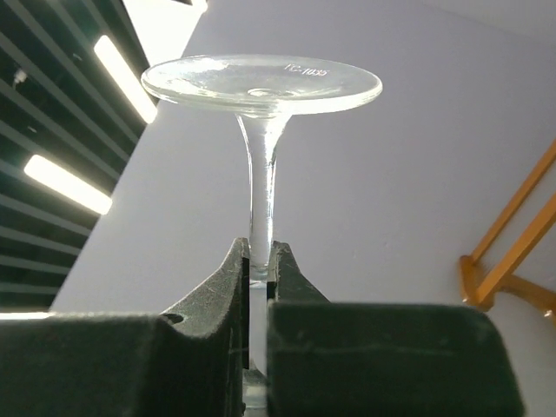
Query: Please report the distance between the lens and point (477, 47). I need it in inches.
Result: 24.7
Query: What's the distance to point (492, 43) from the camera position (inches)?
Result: 24.7
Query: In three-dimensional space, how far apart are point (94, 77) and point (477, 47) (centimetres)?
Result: 206.6
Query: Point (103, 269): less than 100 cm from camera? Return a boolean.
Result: true
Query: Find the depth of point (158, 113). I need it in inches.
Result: 26.3
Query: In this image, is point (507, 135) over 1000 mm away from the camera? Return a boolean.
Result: false
